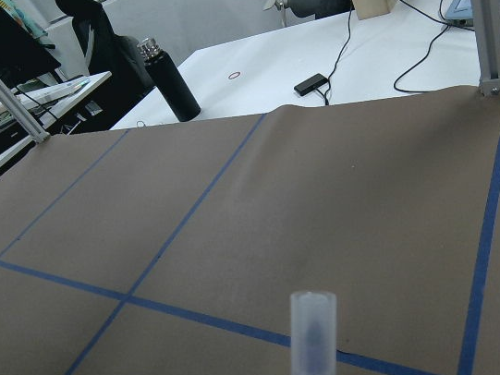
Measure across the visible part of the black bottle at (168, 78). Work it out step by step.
Actual span ≈ 6.8 cm
Endpoints: (156, 86), (178, 73)
Apparent span = sqrt((178 - 156)^2 + (86 - 73)^2) = 26 px
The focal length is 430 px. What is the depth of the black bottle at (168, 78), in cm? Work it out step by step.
Depth = focal length * actual span / apparent span = 430 * 6.8 / 26 = 112.5 cm
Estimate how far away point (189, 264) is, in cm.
54.2
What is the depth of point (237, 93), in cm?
118.6
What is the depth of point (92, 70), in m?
2.417
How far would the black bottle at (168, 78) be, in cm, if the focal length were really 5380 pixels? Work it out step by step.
Depth = focal length * actual span / apparent span = 5380 * 6.8 / 26 = 1407.1 cm
